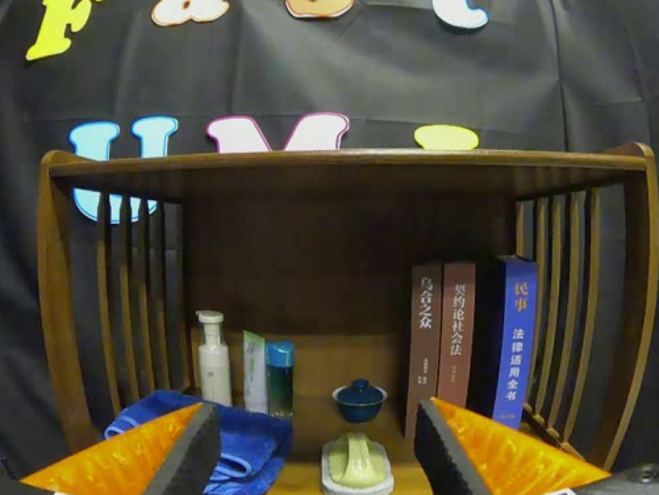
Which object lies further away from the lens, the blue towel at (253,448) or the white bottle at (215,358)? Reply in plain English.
Of the blue towel at (253,448) and the white bottle at (215,358), the more distant from the viewpoint is the white bottle.
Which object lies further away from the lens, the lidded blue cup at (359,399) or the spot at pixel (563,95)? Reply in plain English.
Of the lidded blue cup at (359,399) and the spot at pixel (563,95), the more distant from the viewpoint is the spot at pixel (563,95).
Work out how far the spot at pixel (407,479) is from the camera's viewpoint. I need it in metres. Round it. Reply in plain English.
Relative to the camera, the spot at pixel (407,479) sits at a depth of 0.41 m.
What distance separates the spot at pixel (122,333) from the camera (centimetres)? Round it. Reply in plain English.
Seen from the camera, the spot at pixel (122,333) lies at a depth of 49 cm.
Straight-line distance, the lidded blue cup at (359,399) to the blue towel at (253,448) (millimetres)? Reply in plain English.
The segment joining the lidded blue cup at (359,399) and the blue towel at (253,448) has a length of 198 mm.
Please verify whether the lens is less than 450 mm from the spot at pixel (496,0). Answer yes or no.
No
